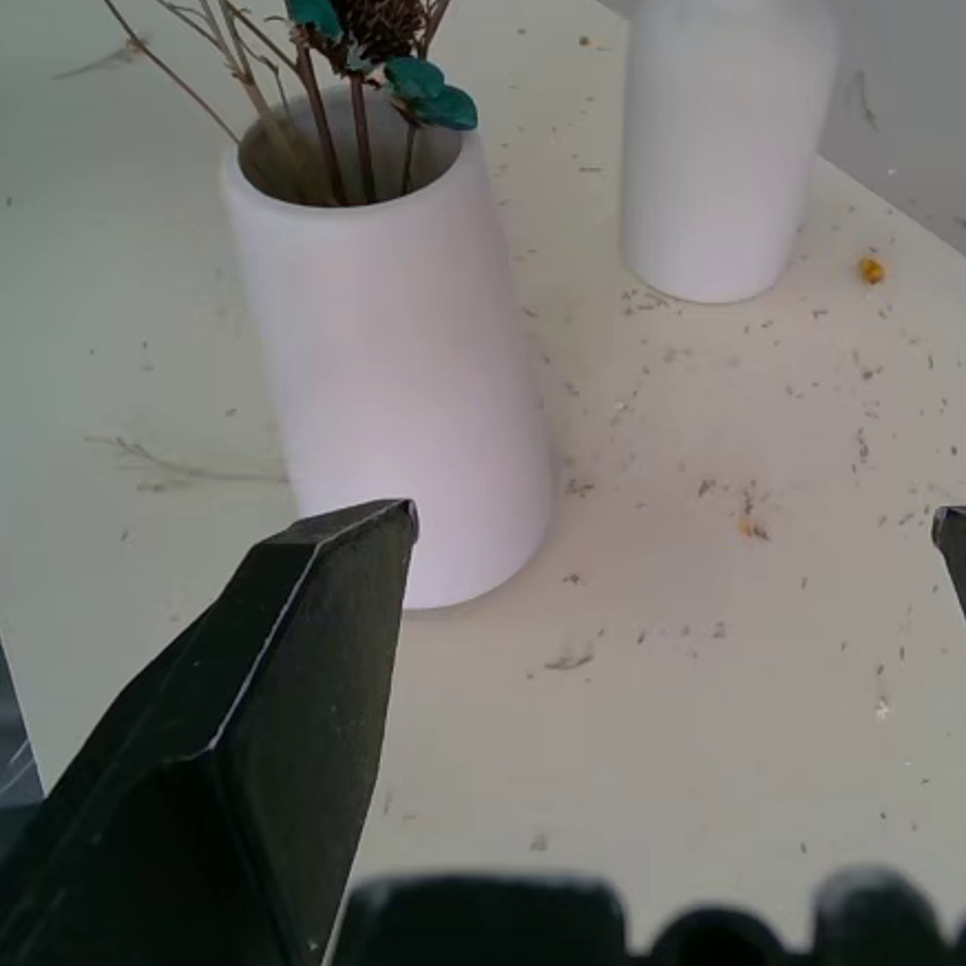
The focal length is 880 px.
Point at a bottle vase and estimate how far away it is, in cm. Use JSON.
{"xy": [717, 118], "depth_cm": 31.4}
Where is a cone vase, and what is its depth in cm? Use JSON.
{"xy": [392, 370], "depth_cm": 21.2}
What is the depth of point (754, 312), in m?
0.385
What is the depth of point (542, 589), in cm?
29.3
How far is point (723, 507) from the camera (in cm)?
31.8
